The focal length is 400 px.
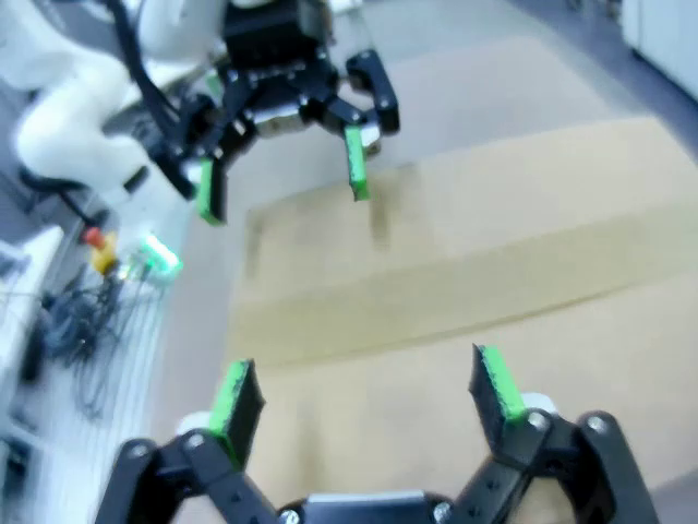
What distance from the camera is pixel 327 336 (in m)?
0.219

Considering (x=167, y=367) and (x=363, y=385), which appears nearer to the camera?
(x=363, y=385)

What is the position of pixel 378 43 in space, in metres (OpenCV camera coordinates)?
(0.216, -1.703, 2.644)

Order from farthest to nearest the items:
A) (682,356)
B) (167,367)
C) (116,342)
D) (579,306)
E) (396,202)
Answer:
(116,342), (167,367), (396,202), (579,306), (682,356)

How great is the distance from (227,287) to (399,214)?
0.805 feet

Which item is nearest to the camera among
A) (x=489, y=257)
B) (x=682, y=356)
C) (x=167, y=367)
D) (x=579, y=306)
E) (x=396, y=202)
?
(x=682, y=356)

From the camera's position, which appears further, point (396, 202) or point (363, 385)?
point (396, 202)

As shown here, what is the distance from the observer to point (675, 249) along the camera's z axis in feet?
0.558

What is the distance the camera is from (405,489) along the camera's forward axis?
0.157 meters

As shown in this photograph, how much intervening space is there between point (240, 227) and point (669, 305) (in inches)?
17.56

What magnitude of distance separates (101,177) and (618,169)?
65.5cm

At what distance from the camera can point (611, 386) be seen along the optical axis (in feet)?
0.471

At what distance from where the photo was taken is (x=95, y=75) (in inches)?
18.94

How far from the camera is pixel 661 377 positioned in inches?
5.32

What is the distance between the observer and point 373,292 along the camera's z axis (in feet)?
0.740

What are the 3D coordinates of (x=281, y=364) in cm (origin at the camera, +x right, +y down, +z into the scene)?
(-3.9, 5.3, 21.9)

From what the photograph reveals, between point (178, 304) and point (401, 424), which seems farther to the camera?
point (178, 304)

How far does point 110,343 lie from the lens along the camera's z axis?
65.5 cm

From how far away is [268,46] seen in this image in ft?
0.739

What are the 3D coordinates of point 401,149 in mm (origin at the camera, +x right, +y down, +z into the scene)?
(63, -148, 468)

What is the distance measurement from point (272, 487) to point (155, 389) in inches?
10.33

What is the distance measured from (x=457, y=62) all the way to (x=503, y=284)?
517 millimetres

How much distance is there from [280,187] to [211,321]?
19.7 cm
